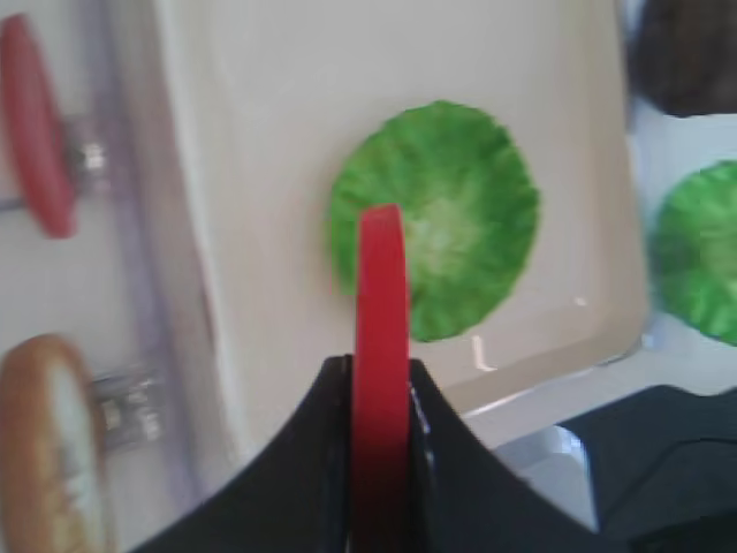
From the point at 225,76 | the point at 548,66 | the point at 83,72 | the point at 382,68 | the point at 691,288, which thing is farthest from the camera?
the point at 691,288

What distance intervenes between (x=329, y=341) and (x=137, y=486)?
0.111 metres

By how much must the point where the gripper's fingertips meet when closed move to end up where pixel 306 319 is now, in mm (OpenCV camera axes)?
(-34, 8, 170)

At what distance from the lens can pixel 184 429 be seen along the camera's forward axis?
0.270 meters

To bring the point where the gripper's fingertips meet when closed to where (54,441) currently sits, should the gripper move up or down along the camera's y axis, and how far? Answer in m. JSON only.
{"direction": "down", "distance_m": 0.030}

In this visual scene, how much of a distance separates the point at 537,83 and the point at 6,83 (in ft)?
0.885

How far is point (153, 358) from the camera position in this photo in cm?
26.6

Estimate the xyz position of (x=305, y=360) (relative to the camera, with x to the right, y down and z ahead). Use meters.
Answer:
(-0.033, 0.056, 0.291)

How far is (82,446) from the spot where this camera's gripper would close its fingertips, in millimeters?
120

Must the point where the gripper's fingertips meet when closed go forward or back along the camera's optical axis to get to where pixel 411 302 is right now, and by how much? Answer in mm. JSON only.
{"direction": "forward", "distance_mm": 170}

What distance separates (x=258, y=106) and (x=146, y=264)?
0.094 meters

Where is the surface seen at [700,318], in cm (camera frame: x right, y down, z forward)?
(21.7, 4.4, 37.4)

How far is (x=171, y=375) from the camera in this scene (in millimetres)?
268

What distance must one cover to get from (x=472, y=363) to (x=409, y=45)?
0.598 ft

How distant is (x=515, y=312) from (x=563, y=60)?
0.155m

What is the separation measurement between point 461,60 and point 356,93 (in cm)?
6.7

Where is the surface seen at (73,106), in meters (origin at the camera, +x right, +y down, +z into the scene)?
(-0.133, -0.064, 0.254)

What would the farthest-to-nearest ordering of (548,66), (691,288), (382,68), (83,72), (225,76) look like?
(691,288), (548,66), (382,68), (225,76), (83,72)

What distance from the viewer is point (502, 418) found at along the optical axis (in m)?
0.337

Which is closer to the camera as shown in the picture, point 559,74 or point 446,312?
point 446,312

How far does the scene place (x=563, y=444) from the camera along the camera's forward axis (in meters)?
0.351

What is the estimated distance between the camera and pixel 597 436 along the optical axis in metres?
0.415

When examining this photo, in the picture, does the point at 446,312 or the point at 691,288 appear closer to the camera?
the point at 446,312

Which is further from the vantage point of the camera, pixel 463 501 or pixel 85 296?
pixel 85 296

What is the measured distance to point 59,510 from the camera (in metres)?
0.168

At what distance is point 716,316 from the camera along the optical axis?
36.8cm

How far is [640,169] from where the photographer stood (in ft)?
1.151
